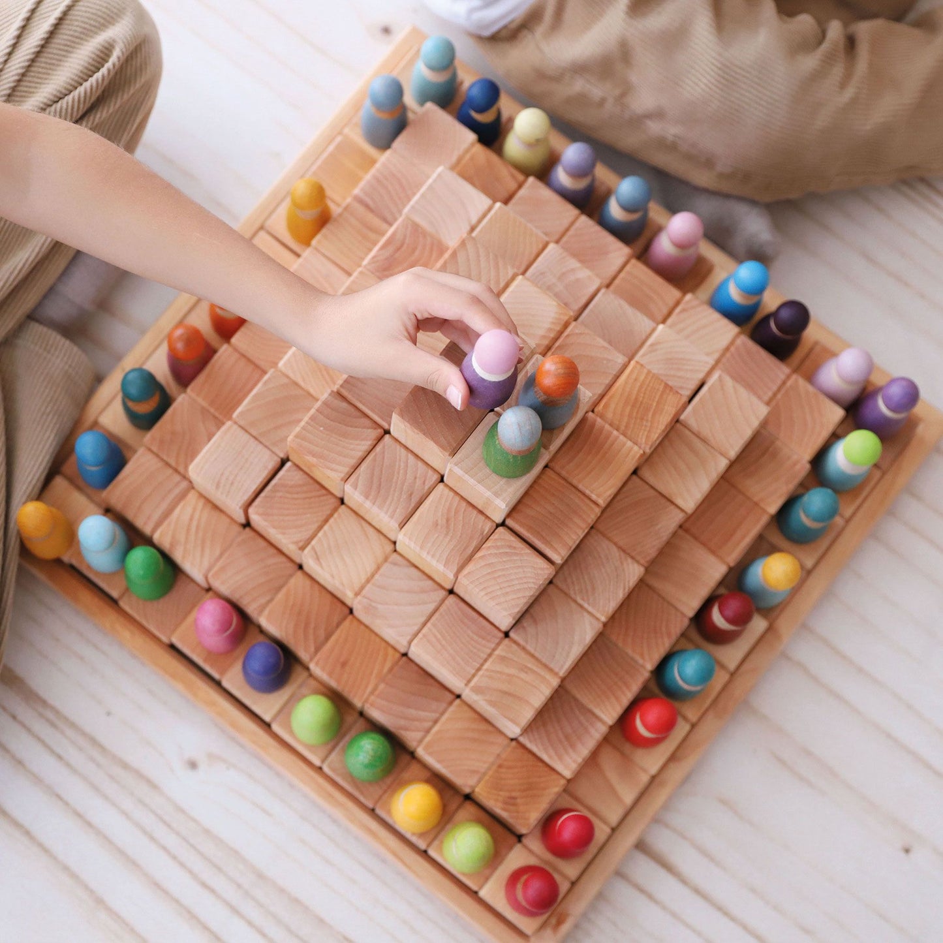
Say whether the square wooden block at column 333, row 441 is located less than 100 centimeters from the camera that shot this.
Yes
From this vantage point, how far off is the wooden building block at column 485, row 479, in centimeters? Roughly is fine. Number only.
75
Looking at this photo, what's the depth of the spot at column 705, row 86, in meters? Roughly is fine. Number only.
0.90
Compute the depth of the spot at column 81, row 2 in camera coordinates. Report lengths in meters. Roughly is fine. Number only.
0.87
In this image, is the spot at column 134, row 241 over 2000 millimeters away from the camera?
No
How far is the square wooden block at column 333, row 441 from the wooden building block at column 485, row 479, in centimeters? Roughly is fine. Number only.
9
